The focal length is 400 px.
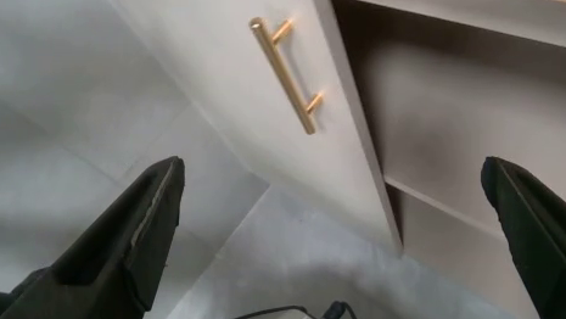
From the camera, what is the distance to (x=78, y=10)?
590 mm

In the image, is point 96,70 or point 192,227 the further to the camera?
point 192,227

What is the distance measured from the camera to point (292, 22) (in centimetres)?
34.4

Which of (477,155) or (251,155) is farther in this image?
(251,155)

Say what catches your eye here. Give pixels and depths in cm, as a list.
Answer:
- brass door handle (286, 74): 38.0 cm

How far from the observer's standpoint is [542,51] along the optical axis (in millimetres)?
559

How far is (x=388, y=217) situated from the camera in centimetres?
62.6

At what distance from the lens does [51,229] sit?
0.703m

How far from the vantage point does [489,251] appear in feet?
2.270

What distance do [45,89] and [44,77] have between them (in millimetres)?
18

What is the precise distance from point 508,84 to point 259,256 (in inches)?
27.66

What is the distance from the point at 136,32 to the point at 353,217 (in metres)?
0.476

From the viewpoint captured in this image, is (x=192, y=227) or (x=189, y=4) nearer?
(x=189, y=4)

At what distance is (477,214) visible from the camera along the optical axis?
47.5cm

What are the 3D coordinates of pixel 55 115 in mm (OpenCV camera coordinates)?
(-345, -67, 630)

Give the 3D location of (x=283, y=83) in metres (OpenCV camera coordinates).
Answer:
(0.000, -0.073, 0.387)

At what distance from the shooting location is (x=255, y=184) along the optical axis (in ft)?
3.479

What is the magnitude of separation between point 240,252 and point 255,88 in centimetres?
63.3
